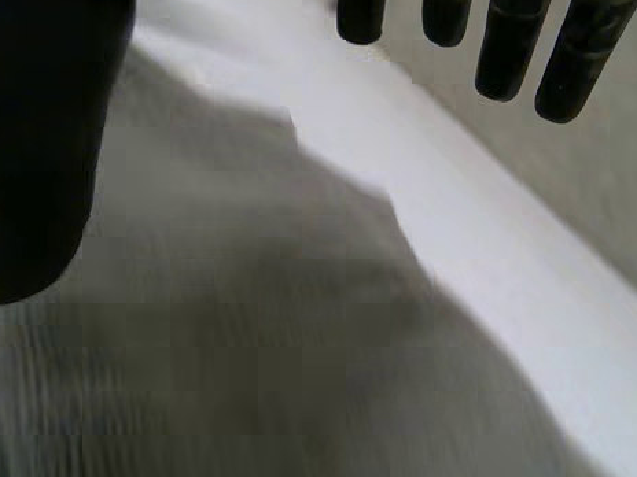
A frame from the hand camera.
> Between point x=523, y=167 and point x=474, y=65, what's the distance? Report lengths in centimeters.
15.7 cm
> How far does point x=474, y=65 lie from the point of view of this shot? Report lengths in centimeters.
69.6 cm
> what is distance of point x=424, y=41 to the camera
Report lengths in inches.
29.7 in
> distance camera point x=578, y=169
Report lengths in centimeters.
59.9 cm
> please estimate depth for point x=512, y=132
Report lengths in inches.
25.9 in
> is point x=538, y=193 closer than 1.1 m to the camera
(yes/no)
yes
